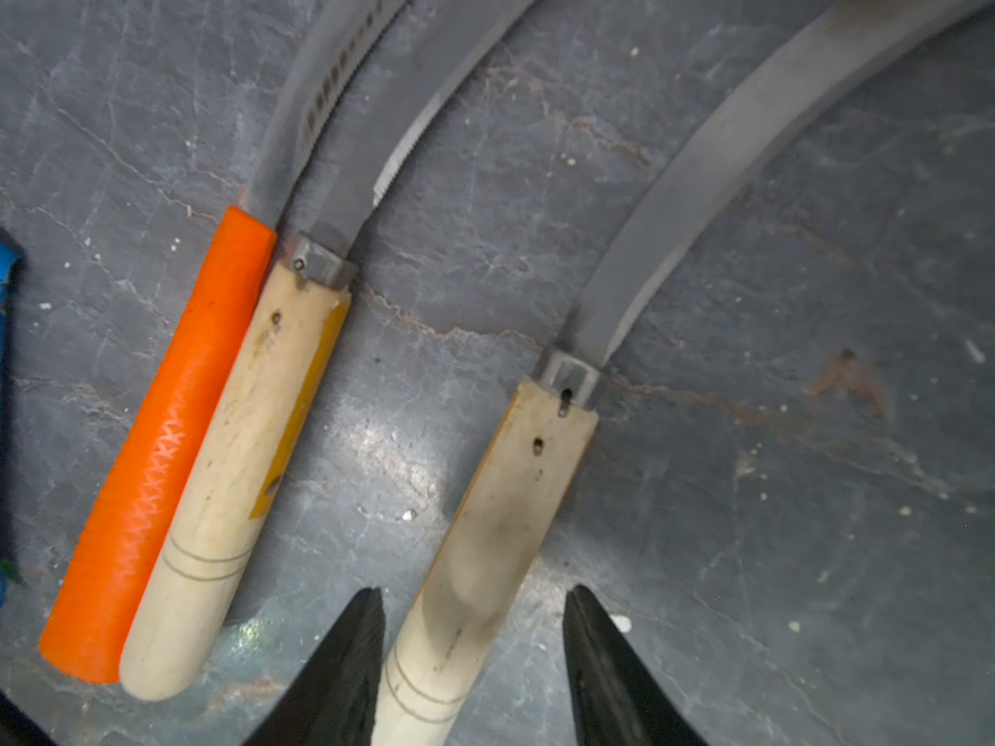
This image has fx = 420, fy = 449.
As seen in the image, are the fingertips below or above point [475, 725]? above
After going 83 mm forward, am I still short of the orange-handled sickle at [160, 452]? no
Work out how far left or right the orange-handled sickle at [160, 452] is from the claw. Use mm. left: 92
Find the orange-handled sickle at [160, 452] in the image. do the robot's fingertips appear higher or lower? lower
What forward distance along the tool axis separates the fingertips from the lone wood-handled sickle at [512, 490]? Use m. 0.013
